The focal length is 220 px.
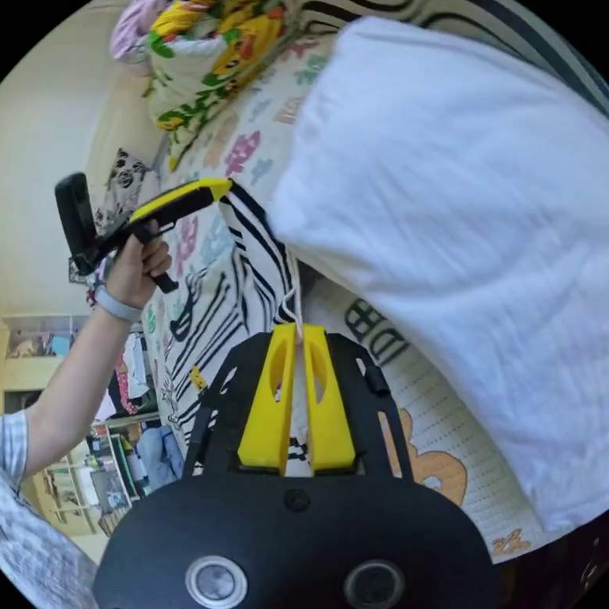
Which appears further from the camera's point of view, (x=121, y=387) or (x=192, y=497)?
(x=121, y=387)

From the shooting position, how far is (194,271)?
508 mm

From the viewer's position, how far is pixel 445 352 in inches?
3.81

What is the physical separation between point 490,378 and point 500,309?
0.03m

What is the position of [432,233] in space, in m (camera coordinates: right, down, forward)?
(0.061, -0.035, 0.093)

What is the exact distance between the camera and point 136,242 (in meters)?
0.21

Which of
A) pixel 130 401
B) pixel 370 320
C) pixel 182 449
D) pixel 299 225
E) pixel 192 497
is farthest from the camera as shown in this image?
pixel 130 401

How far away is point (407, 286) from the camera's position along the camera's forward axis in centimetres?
10.8

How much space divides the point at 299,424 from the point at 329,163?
27.5 centimetres

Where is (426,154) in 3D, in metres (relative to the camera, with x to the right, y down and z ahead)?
(0.057, -0.073, 0.083)

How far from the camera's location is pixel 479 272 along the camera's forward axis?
0.08m

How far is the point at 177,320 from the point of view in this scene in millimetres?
573

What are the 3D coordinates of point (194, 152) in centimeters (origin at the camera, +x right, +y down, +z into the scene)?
(-38.9, -56.1, 64.1)

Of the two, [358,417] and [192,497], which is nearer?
[192,497]

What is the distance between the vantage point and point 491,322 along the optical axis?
7.8cm

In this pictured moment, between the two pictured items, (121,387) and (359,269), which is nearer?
(359,269)

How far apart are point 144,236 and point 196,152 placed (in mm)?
647

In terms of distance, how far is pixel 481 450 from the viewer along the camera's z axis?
0.12 m

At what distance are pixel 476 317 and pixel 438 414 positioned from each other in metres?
0.12

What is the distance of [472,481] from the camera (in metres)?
0.12

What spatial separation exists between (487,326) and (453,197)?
6.0 cm

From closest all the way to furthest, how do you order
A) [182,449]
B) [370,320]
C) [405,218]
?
[405,218] → [370,320] → [182,449]
